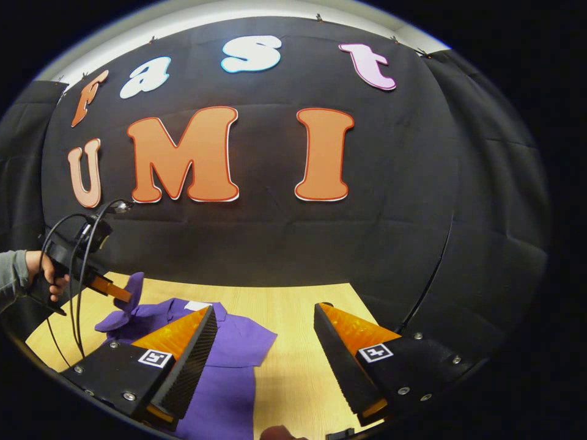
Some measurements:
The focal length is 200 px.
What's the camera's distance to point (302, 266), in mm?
Estimated at 670 millimeters.

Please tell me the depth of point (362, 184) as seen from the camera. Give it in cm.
56.4 centimeters.

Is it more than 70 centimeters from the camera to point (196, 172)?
no

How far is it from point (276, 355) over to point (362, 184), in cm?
approx 57.8 centimeters

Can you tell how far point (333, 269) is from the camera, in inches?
It's about 27.5 inches away.

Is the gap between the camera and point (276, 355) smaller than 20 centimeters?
no

